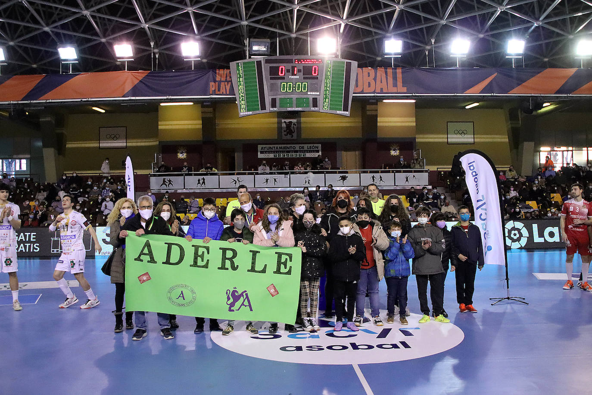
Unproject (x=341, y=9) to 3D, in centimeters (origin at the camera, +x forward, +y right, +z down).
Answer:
(2008, 194, -793)

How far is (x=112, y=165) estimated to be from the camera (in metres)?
31.8

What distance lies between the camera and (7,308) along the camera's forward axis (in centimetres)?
827

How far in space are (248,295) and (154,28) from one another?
17.9 meters

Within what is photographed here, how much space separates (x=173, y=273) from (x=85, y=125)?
28.8 meters

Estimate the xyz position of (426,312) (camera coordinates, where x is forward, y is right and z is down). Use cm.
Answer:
(680, 187, 165)

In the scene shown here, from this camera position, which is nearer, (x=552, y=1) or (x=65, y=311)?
(x=65, y=311)

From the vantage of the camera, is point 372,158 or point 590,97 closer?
point 590,97

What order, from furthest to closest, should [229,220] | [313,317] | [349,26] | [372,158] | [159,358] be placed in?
1. [372,158]
2. [349,26]
3. [229,220]
4. [313,317]
5. [159,358]

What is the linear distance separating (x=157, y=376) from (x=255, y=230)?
7.64ft

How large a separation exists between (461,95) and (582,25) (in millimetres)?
7618

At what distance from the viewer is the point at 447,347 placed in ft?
18.3

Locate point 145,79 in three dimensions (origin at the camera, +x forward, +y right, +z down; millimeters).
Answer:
(18094, -5719, -4488)

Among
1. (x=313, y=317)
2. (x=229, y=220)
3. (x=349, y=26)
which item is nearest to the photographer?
(x=313, y=317)

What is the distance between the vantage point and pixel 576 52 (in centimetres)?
1989

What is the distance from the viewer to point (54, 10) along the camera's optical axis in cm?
1955

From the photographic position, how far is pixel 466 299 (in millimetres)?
7520

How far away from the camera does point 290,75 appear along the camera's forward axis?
16.8 metres

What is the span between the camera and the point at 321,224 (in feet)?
22.9

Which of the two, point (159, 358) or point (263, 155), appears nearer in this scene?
point (159, 358)

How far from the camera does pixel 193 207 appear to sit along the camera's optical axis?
21438 mm

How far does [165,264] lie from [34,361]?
186cm

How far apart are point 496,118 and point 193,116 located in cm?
2026
